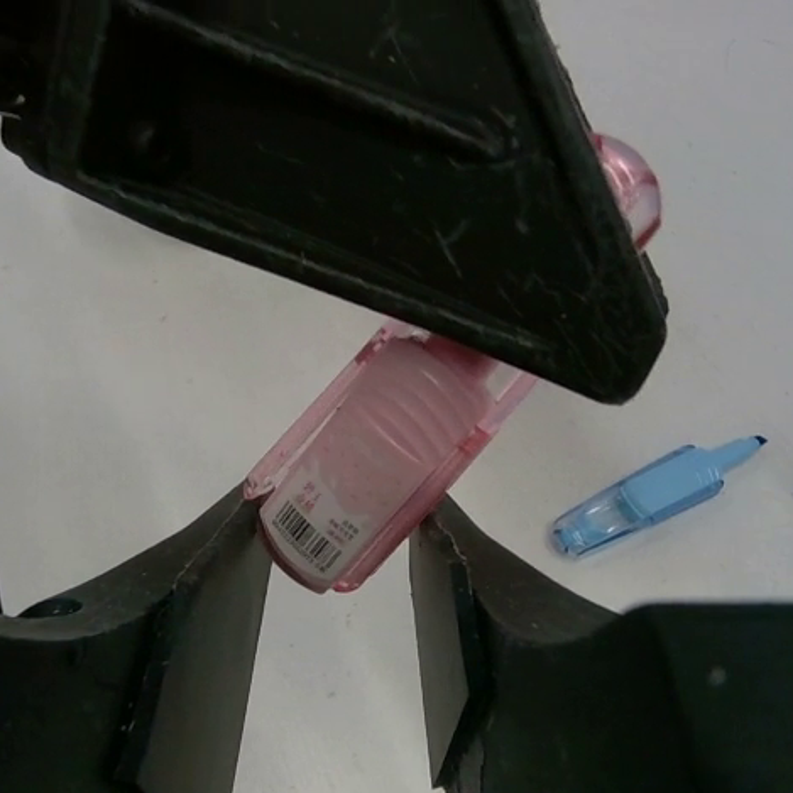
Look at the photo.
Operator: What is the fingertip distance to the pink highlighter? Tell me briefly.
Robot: The distance separating the pink highlighter from the fingertips is 4.5 centimetres.
